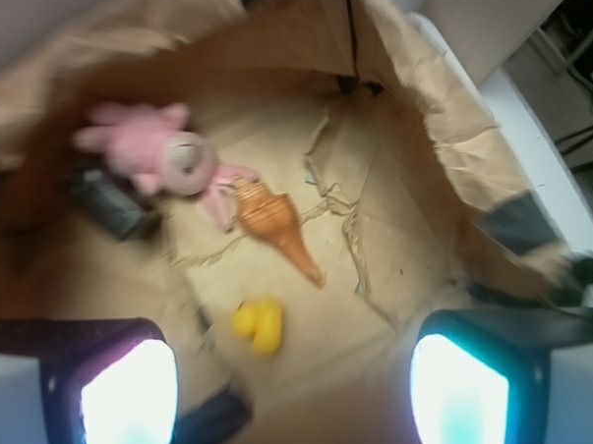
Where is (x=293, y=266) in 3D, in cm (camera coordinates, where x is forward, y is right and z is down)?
(20.8, -0.2, 2.9)

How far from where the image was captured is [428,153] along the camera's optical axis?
0.207m

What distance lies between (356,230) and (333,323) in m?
0.061

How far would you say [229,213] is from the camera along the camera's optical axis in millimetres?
206

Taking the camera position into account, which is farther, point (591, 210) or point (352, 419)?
point (591, 210)

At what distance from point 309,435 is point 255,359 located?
55 millimetres

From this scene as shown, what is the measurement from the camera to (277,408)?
18.8 cm

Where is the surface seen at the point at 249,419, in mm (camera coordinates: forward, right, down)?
(185, -28, 117)

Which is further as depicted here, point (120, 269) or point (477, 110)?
point (120, 269)

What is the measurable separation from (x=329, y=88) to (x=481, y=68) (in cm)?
10.7

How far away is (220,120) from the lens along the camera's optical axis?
214 millimetres

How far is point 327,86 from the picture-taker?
21.9cm

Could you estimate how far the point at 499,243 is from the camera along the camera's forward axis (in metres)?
0.114

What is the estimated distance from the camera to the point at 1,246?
185 millimetres

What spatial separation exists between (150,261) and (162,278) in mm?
13

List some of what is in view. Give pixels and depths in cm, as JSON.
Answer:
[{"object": "yellow duck", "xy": [257, 326], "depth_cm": 18.5}, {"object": "shell", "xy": [273, 226], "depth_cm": 19.1}]

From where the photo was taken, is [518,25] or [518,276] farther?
[518,25]

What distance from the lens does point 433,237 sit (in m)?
0.211
